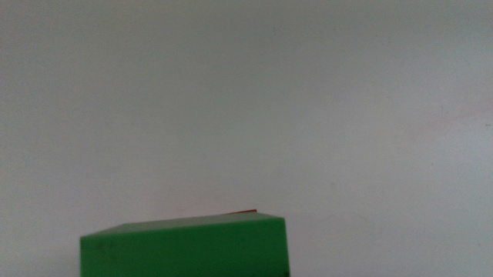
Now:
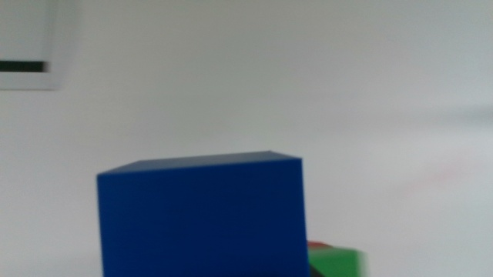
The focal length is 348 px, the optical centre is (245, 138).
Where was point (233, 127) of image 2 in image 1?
[115, 13]
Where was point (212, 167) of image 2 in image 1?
on the gripper
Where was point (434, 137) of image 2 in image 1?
[481, 28]
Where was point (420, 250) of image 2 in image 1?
[448, 230]
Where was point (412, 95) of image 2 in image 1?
out of view
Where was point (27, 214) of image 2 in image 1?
out of view
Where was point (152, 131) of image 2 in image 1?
out of view
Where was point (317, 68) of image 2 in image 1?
out of view
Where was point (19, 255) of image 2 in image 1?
out of view
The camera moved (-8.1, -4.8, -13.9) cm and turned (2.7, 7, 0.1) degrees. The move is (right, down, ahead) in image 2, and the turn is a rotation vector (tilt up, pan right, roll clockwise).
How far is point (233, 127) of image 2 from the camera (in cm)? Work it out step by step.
In image 1: (115, 13)
Lens distortion: small
With the camera's turn undone = (115, 13) rotated by (-2.7, -7, -0.1) degrees = (66, 25)
Parallax in x = 66 - 233 = -167 px
Pixels from centre = 66 - 245 = -179 px
Depth = (focal length * move right - pixels from centre * move ahead) / parallax = (348 * (-8.1) - (-179) * (-13.9)) / (-167) = (-2818.8 - 2488.1) / (-167) = -5306.9 / (-167) = 31.8 cm
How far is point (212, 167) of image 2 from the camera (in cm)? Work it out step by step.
In image 1: it moves with the camera, so can't triangulate
Depth ~ 9.2 cm
